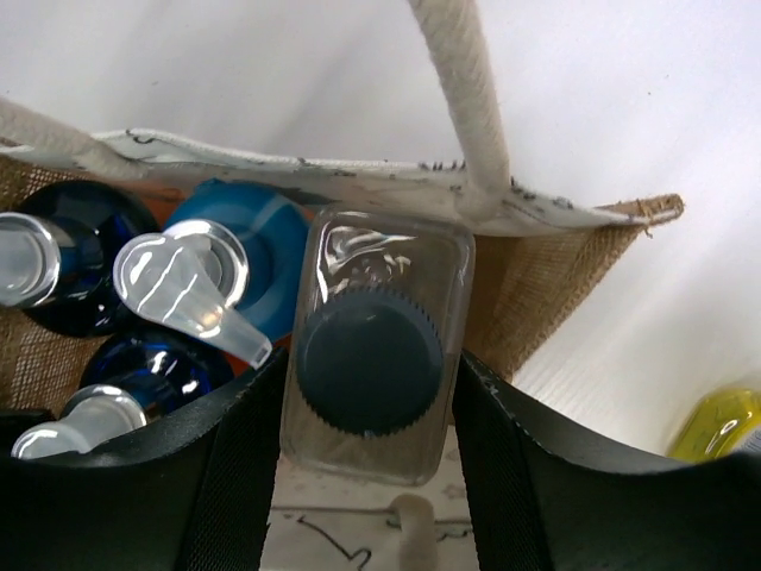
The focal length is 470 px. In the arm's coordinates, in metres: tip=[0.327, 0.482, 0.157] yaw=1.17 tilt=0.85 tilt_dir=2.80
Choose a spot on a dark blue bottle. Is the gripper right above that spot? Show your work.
Dark blue bottle: at (64, 234)
Going straight down, the gripper lands at: (368, 352)
Gap right in the picture ≈ -0.088 m
Gap up in the picture ≈ 0.036 m
Picture right, in the arm's axes = (cos(yaw), sin(yaw)) = (cos(1.17), sin(1.17)) = (0.390, 0.921)
Picture up, in the arm's axes = (-sin(yaw), cos(yaw)) = (-0.921, 0.390)
Move = gap right × picture right + gap up × picture up = -0.088 × (0.390, 0.921) + 0.036 × (-0.921, 0.390) = (-0.067, -0.067) m
Target = tip + move = (0.327, 0.482) + (-0.067, -0.067) = (0.260, 0.415) m
Distance to move = √((-0.067)² + (-0.067)²) = 0.095 m
Lined up (within 0.02 m)? 0.095 ≥ 0.02, so no
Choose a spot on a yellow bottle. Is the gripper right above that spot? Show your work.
Yellow bottle: at (722, 427)
Going straight down, the gripper lands at: (368, 352)
Gap right in the picture ≈ 0.186 m
Gap up in the picture ≈ -0.056 m
Picture right, in the arm's axes = (cos(yaw), sin(yaw)) = (cos(1.17), sin(1.17)) = (0.390, 0.921)
Picture up, in the arm's axes = (-sin(yaw), cos(yaw)) = (-0.921, 0.390)
Move = gap right × picture right + gap up × picture up = 0.186 × (0.390, 0.921) + (-0.056) × (-0.921, 0.390) = (0.124, 0.149) m
Target = tip + move = (0.327, 0.482) + (0.124, 0.149) = (0.451, 0.631) m
Distance to move = √(0.124² + 0.149²) = 0.194 m
Lined up (within 0.02 m)? 0.194 ≥ 0.02, so no
